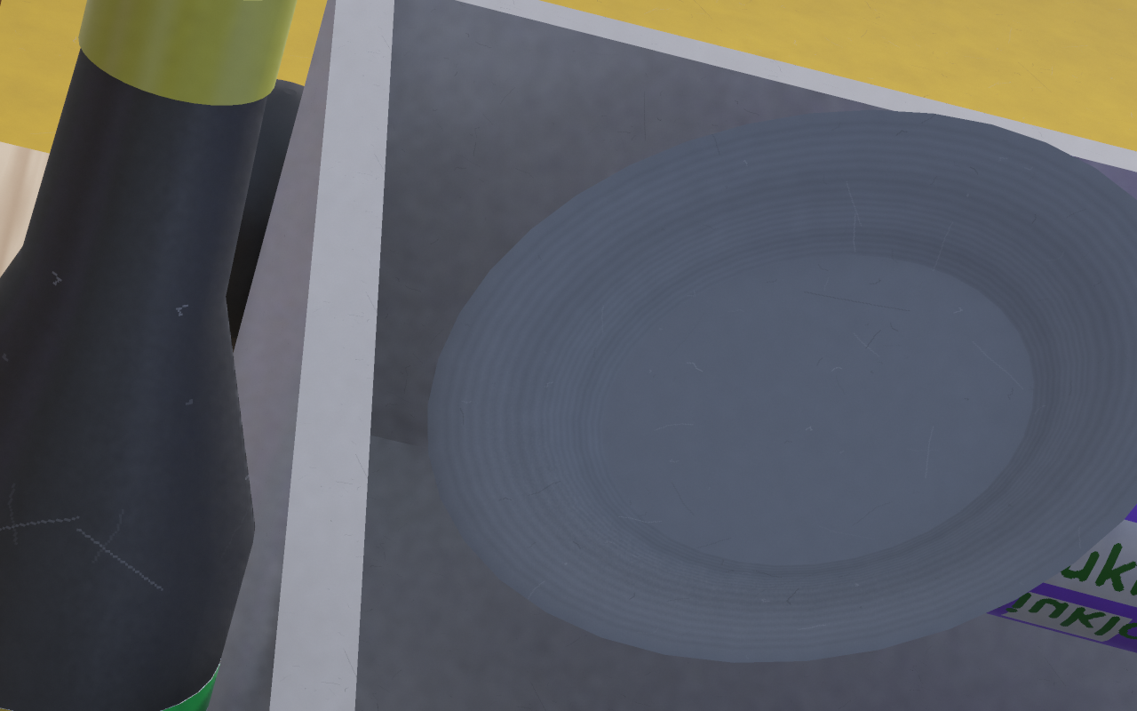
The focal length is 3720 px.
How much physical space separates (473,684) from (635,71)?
0.15 metres

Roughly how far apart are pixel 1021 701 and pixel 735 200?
0.15 metres

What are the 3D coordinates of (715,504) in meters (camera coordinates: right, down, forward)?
(0.030, 0.031, 0.766)

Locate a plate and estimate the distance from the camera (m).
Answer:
(799, 387), 0.786 m

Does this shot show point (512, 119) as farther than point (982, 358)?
Yes

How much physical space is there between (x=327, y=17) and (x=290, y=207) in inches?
2.19

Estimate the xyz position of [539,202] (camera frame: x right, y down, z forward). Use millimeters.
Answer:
(-7, -37, 894)

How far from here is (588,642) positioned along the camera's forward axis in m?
0.86

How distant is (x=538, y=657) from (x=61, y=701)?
289mm

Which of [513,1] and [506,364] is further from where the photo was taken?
[513,1]

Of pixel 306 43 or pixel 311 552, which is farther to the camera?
pixel 306 43

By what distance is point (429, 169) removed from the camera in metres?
0.89

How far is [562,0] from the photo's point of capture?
374.3cm

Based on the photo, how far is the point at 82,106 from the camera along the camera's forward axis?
0.55 m

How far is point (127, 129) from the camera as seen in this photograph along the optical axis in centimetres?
54.4

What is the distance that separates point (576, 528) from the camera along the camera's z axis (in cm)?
76.0

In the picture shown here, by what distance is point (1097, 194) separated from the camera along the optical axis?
79.6 cm

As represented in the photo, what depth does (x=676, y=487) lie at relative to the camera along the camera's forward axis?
2.532ft
